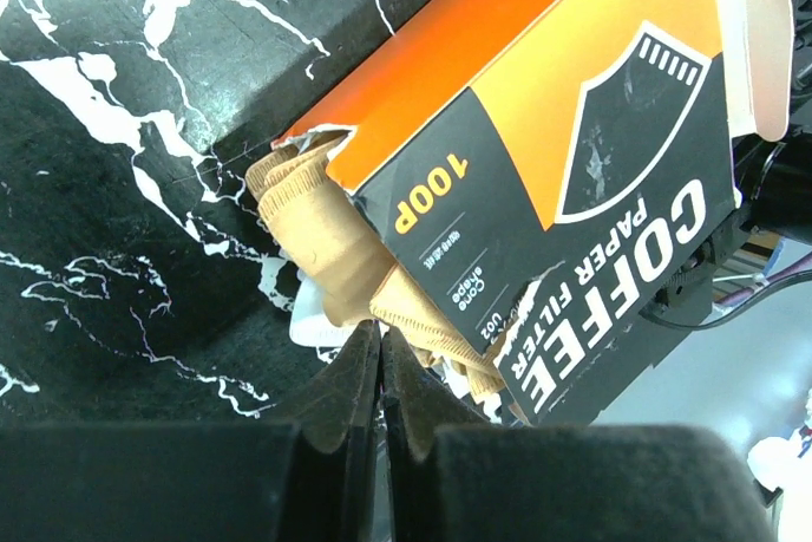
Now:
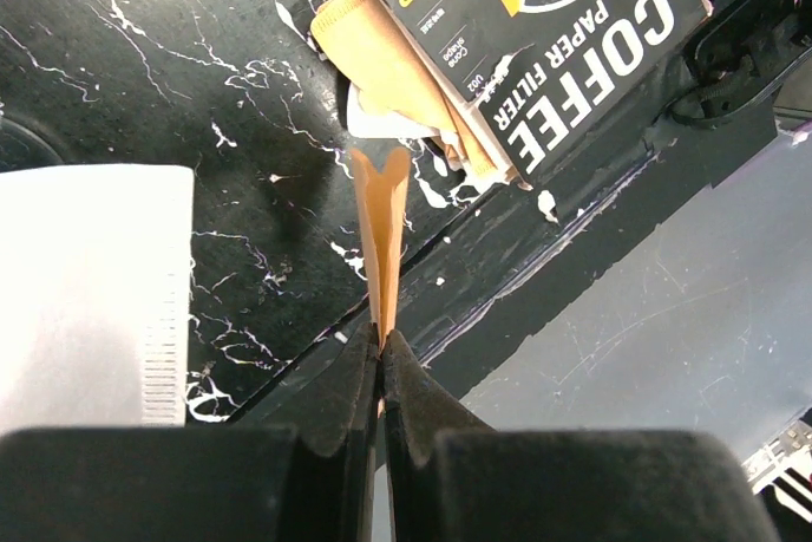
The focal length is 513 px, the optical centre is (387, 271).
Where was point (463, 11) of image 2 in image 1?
[485, 231]
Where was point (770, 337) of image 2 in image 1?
hidden
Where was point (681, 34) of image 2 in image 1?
[710, 227]
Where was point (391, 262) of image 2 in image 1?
moved
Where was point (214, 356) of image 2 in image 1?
out of view
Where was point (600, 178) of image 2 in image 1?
hidden
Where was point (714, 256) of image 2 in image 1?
hidden
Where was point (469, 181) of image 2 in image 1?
hidden
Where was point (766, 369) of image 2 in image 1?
hidden
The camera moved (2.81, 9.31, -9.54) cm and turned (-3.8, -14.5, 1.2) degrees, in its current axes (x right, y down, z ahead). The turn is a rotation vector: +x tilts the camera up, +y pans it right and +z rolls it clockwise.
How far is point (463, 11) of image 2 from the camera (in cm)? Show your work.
Match in image 1: (485, 231)
Lens distortion: small
Without the rotation = (485, 231) rotated by (3.8, 14.5, -1.2) degrees = (630, 188)
Shift in y = 188 − 11 = 177 px
Pixels from centre = 188 − 271 = -83 px
Depth = (focal length × move down − pixels from centre × move ahead) ÷ shift = (513 × 9.31 − (-83) × (-9.54)) ÷ 177 = (4776.03 − 791.82) ÷ 177 = 3984.21 ÷ 177 = 22.5 cm
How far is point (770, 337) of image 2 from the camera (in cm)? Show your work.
Match in image 1: hidden, so can't triangulate
Depth ≈ 49.9 cm
